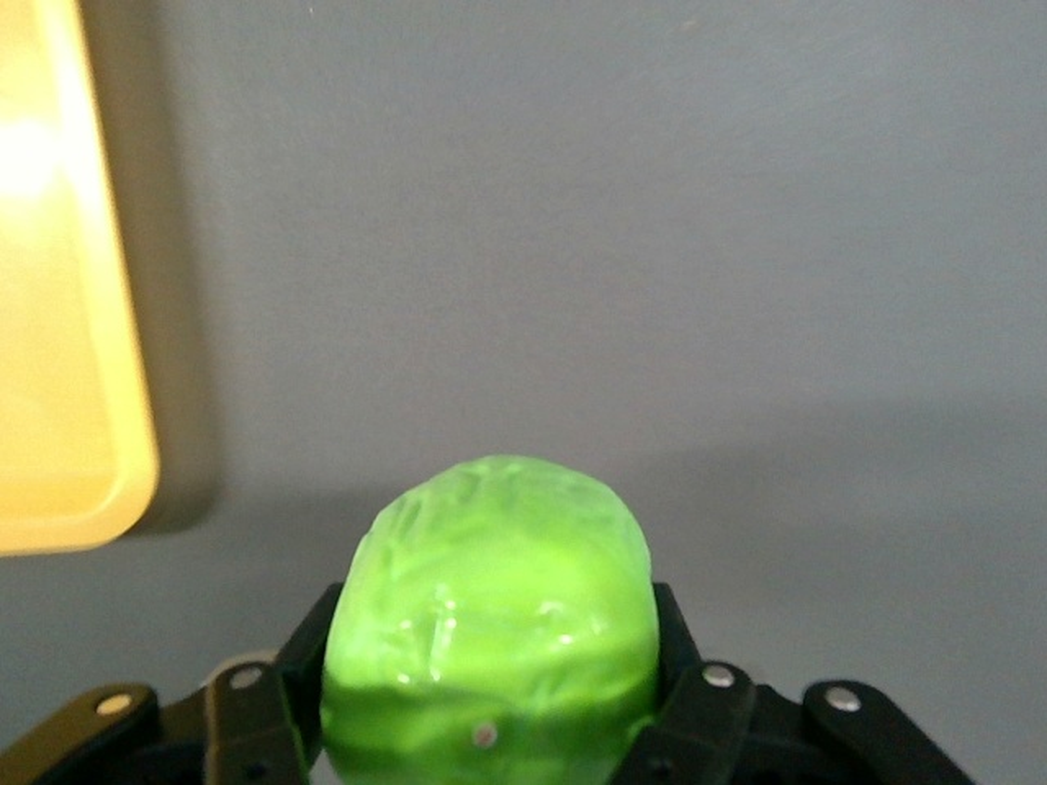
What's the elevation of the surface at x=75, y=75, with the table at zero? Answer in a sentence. Relative to the table, the height of the surface at x=75, y=75 is 1.1 in.
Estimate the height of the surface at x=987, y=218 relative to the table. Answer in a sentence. Measured up from the table, the surface at x=987, y=218 is at 0.0 in.
